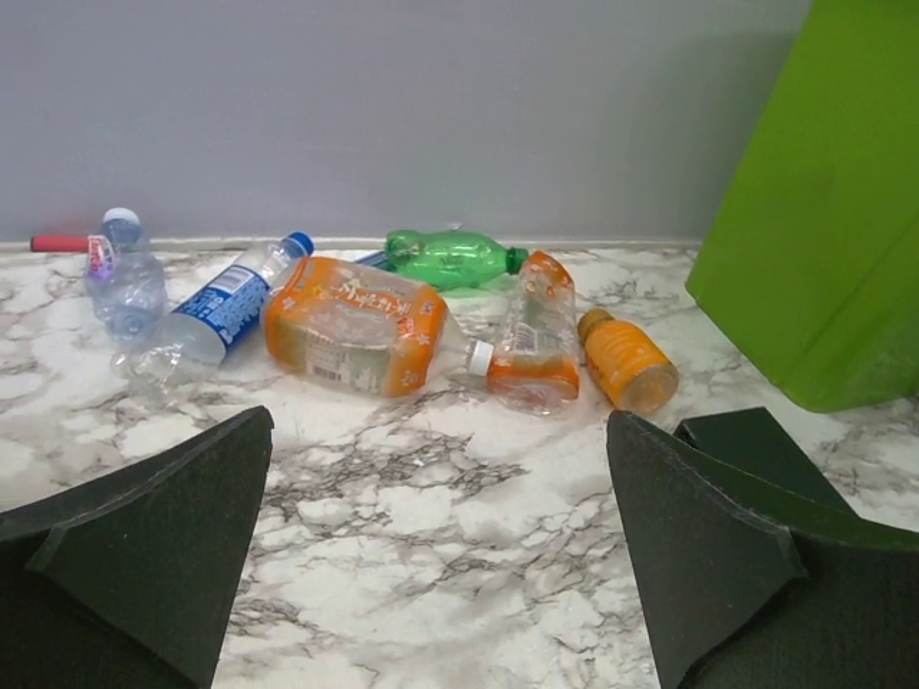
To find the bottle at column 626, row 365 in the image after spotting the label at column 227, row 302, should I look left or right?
Right
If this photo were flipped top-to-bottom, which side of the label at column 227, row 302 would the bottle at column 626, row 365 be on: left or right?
Right
